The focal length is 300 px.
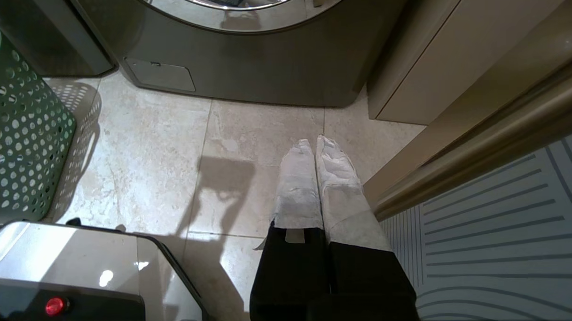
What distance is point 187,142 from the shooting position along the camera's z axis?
829 millimetres

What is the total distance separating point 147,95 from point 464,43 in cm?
79.6

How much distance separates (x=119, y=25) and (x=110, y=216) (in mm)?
445

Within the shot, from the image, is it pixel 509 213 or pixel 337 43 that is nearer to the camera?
pixel 509 213

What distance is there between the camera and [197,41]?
657 millimetres

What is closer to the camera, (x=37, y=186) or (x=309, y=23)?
(x=309, y=23)

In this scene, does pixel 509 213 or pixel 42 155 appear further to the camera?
pixel 42 155

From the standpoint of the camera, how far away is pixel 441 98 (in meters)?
0.754

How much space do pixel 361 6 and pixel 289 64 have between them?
0.210 meters

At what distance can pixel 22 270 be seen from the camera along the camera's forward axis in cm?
47.8

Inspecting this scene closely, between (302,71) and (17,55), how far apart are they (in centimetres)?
57.8

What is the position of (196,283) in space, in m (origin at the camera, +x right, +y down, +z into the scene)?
(-0.208, 0.285, 0.709)

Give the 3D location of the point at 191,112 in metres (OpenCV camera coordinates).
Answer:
(-0.268, -0.137, 0.861)

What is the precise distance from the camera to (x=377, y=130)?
873 millimetres

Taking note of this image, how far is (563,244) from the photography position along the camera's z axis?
0.182 meters

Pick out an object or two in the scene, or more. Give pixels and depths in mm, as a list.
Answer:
- laundry basket [19, 131]: 611 mm

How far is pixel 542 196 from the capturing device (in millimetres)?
200

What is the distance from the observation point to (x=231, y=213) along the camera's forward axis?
76.9 centimetres
